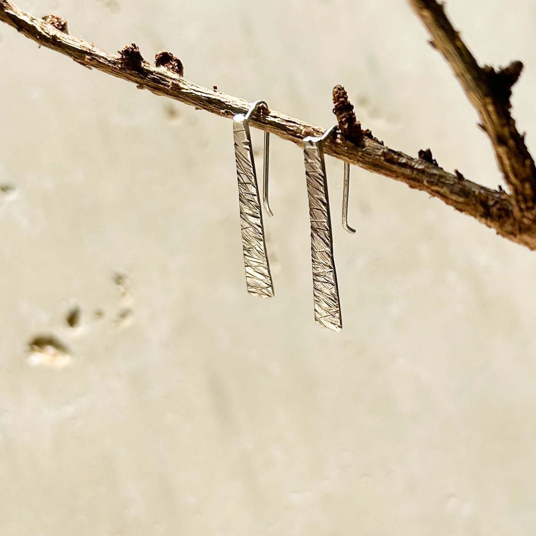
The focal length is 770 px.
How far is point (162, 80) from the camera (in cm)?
13.7
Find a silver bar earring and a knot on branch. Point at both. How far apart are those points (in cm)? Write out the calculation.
Silver bar earring: at (322, 233), depth: about 12.9 cm
Knot on branch: at (347, 117), depth: about 12.3 cm
Difference across the image: about 1.9 cm
Depth difference = 12.9 - 12.3 = 0.6 cm
Distance = sqrt(difference across the image^2 + depth difference^2) = sqrt(1.9^2 + 0.6^2) = 2.0 cm
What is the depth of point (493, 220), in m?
0.121
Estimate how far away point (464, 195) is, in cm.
12.2
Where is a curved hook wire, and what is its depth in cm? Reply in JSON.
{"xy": [265, 156], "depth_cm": 13.6}
